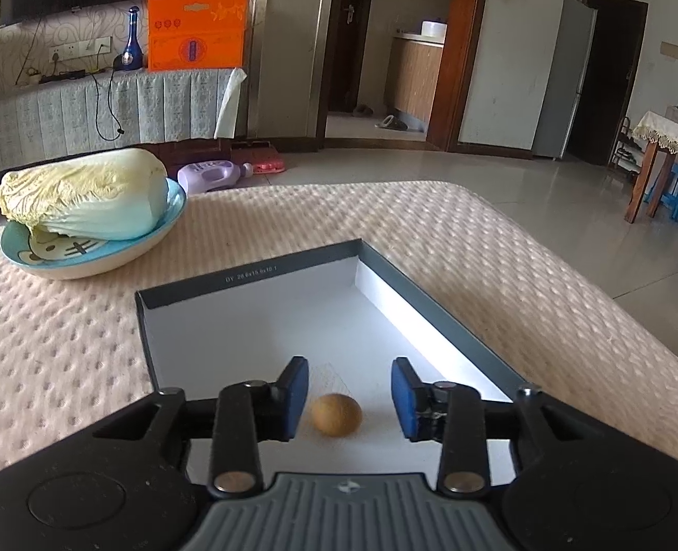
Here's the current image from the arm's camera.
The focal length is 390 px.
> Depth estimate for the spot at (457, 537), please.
5 cm.
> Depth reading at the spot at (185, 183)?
146 cm.
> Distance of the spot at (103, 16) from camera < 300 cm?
Yes.
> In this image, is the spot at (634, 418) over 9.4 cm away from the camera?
Yes.
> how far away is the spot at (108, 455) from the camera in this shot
6 cm.
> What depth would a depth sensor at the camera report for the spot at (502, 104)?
240 cm.
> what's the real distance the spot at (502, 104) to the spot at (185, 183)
219 cm.
